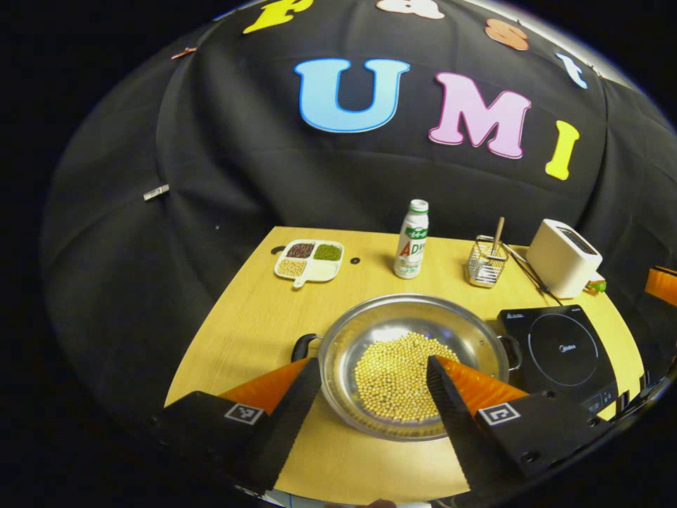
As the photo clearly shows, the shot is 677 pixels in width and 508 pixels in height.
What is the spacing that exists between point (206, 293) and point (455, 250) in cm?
88.6

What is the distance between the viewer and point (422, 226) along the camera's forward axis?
0.431 metres

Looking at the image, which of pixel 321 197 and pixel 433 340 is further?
pixel 321 197

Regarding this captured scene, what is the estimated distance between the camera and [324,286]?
1.642 feet

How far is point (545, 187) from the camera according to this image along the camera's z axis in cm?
55.4

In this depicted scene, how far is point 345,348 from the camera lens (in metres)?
0.327

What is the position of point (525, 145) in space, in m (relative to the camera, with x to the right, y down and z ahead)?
(0.611, -0.434, 0.484)

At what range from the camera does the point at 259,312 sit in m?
0.435

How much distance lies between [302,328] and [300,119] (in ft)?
2.019

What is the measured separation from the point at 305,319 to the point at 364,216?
0.463 meters

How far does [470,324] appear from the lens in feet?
1.009

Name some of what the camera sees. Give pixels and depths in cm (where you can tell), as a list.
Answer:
- wooden table [251, 324]: 40.4 cm
- induction cooktop [565, 348]

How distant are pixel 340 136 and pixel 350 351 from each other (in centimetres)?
62.3

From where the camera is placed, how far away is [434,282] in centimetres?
49.6

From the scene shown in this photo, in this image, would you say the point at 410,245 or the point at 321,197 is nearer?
the point at 410,245

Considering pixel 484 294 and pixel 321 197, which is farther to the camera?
pixel 321 197

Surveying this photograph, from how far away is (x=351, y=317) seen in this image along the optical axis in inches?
13.27

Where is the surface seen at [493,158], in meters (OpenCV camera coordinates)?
(0.492, -0.367, 0.551)
